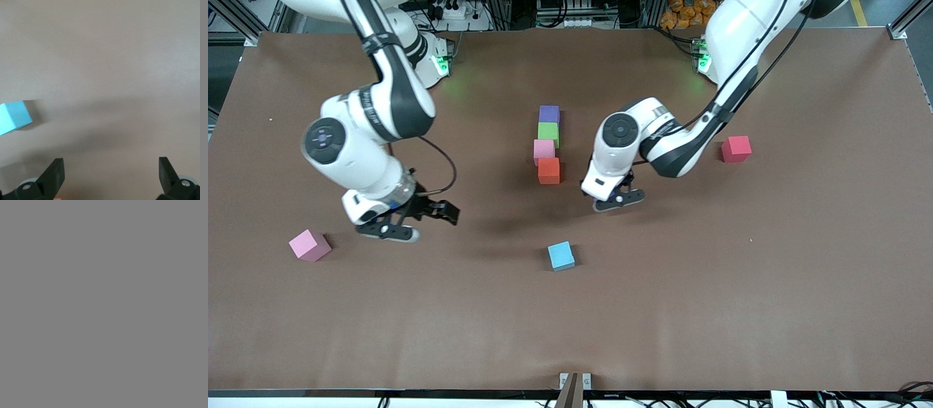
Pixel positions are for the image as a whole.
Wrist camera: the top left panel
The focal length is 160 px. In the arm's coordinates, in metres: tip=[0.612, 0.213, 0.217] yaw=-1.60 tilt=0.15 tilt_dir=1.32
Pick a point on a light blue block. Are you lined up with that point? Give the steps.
Light blue block: pixel (9, 118)
Going straight down, the gripper lands at: (131, 117)
Offset right in the picture ≈ -0.267 m
Offset up in the picture ≈ 0.006 m
Picture right, in the arm's axes = (cos(yaw), sin(yaw)) = (cos(-1.60), sin(-1.60)) = (-0.029, -1.000)
Picture up, in the arm's axes = (-sin(yaw), cos(yaw)) = (1.000, -0.029)
Move = offset right * picture right + offset up * picture up = -0.267 * (-0.029, -1.000) + 0.006 * (1.000, -0.029) = (0.014, 0.267) m
New position = tip + move = (0.612, 0.213) + (0.014, 0.267) = (0.626, 0.480) m
Length of the move = sqrt(0.014^2 + 0.267^2) = 0.267 m
Lined up (within 0.02 m)? 0.267 >= 0.02, so no
